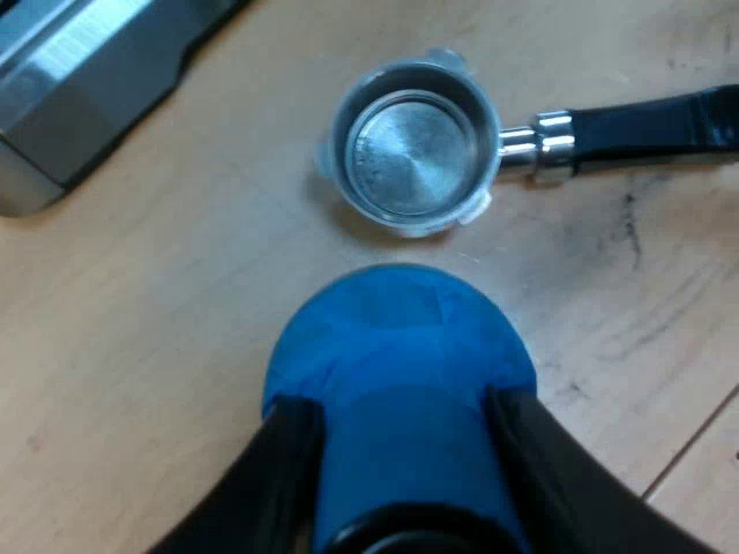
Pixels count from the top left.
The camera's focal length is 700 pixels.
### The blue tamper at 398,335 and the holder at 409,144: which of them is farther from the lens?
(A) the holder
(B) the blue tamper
(A) the holder

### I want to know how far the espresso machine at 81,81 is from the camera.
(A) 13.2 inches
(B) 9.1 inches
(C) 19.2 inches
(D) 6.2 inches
(B) 9.1 inches

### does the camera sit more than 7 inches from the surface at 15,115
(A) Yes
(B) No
(A) Yes

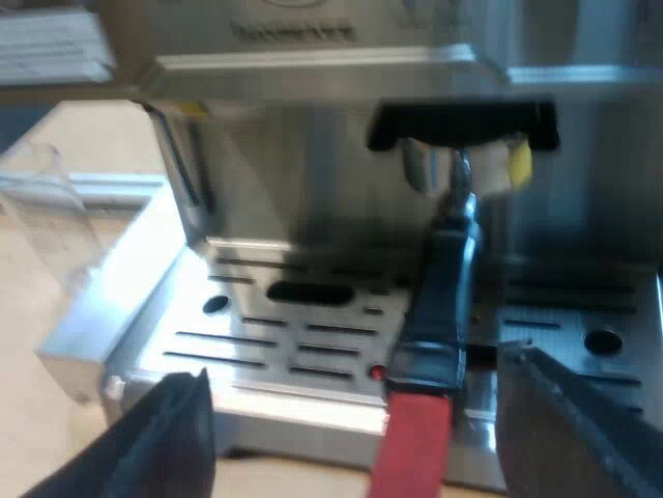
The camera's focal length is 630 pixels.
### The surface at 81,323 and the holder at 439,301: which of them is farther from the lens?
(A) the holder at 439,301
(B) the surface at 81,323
(B) the surface at 81,323

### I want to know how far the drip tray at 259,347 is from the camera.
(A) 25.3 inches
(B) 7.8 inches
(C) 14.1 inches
(C) 14.1 inches

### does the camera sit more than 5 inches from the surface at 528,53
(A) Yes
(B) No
(A) Yes

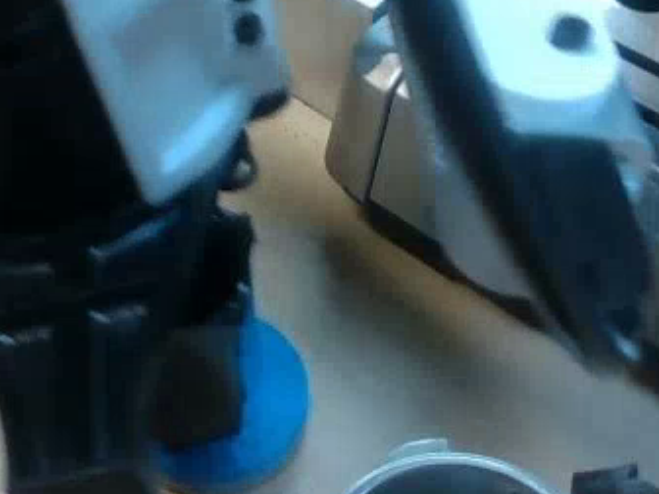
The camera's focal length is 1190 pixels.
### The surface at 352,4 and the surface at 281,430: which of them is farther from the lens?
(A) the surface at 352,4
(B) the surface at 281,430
(A) the surface at 352,4

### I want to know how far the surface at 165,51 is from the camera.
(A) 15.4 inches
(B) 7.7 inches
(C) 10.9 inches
(B) 7.7 inches

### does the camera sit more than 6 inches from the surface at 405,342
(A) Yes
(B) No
(A) Yes

